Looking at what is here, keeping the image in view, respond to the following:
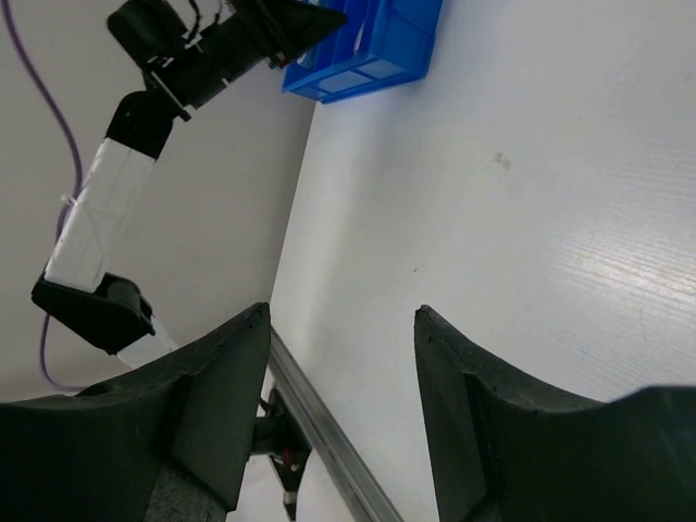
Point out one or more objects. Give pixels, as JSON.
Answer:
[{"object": "tray", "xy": [364, 49]}]

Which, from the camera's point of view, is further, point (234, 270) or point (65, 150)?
point (234, 270)

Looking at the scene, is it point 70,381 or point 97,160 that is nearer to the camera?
point 97,160

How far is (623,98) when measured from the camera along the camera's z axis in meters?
0.306

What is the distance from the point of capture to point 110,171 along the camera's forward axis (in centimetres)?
46.5

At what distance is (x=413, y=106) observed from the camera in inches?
21.56

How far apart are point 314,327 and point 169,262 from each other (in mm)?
361

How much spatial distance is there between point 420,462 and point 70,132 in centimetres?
76.4

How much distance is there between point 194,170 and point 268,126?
6.78 inches

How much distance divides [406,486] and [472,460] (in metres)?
0.437

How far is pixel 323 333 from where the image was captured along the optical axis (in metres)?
0.682

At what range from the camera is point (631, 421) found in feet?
0.117

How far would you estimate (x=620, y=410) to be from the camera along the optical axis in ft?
0.123

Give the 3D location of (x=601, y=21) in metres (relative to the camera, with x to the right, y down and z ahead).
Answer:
(0.192, -0.186, 0.331)

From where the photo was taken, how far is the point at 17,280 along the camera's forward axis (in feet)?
2.494

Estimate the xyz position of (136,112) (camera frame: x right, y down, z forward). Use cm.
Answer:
(-23.6, -15.5, 45.1)

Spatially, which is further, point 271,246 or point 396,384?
point 271,246

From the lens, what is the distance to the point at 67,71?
71.4cm
